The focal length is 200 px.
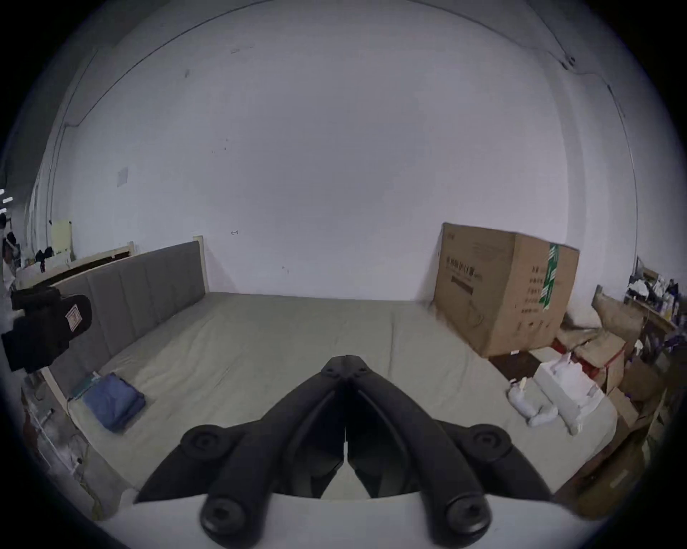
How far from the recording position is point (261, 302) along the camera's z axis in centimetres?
108.2

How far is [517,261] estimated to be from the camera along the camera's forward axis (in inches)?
21.13

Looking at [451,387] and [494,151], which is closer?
[451,387]

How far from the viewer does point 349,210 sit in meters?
1.086

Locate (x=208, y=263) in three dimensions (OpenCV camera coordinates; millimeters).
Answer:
(-895, -76, 1160)

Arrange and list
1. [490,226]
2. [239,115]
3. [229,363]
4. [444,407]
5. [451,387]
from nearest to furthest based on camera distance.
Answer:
1. [444,407]
2. [451,387]
3. [229,363]
4. [239,115]
5. [490,226]

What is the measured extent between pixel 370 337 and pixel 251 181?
1060mm

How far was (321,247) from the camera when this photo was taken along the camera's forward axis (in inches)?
44.96

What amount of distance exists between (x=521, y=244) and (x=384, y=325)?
671 millimetres

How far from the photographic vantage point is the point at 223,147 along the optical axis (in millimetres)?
956

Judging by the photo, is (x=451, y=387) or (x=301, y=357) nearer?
(x=451, y=387)

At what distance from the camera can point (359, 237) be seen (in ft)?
3.701

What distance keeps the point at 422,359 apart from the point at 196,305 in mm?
1174

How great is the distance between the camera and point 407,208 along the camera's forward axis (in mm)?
1080

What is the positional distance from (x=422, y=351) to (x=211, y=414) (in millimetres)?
735

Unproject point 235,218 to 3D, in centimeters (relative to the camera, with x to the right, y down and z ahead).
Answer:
(-64.8, -34.1, 108.8)

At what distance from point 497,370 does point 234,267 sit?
145.7 centimetres

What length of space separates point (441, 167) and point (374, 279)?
0.793 metres

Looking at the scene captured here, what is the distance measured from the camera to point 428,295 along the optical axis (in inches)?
48.05

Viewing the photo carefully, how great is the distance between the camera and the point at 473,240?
2.588 feet

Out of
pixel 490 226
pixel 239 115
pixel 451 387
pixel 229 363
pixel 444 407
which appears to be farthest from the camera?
pixel 490 226

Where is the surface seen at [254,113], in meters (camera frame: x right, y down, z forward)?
(-0.544, -0.988, 0.901)

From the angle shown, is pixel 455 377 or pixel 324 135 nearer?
pixel 455 377
